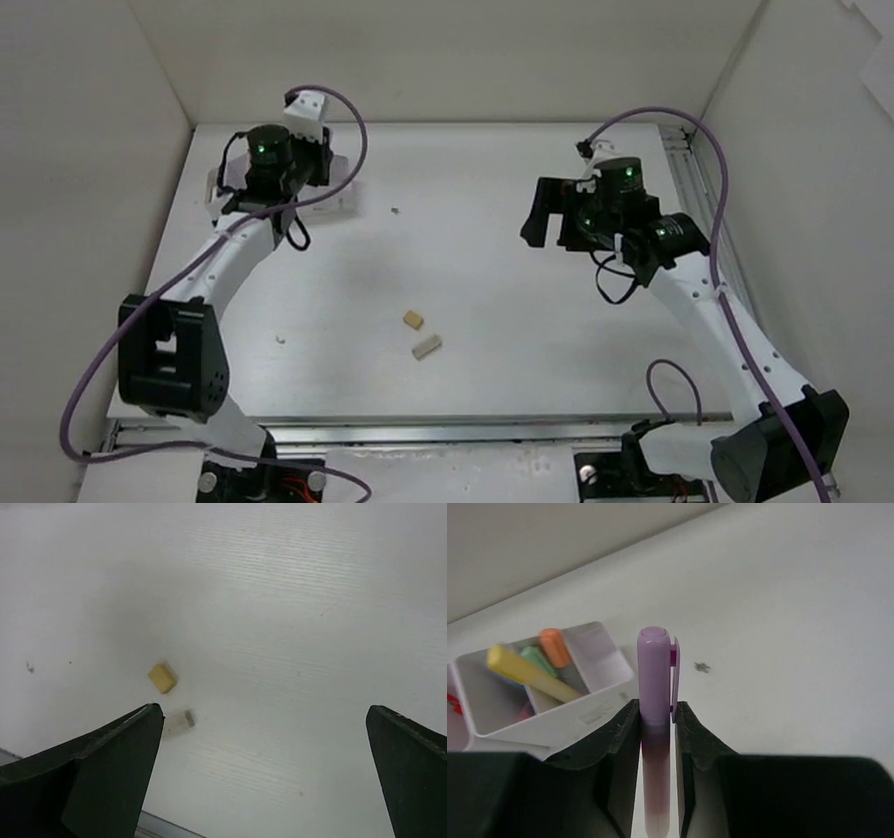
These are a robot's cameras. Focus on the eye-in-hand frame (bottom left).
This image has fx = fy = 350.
In this image, the tan eraser at pixel (x=163, y=677) sits on the gripper's left.
The side of the gripper that the pale block at pixel (x=178, y=722) is on is the left.
Measured from the camera, the tan eraser at pixel (x=163, y=677) is 0.425 meters away.
In the gripper's forward direction, the gap from the tips to the pale block at pixel (x=178, y=722) measures 0.139 meters.
